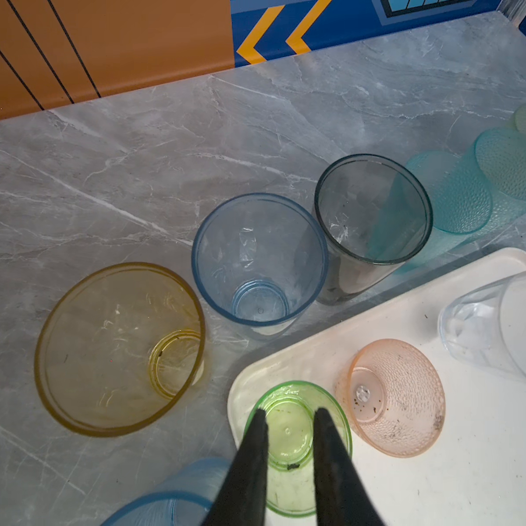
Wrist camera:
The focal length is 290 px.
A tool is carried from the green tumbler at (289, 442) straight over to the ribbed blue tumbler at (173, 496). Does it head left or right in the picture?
Left.
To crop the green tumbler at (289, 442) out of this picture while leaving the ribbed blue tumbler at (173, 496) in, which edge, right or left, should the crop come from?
Right.
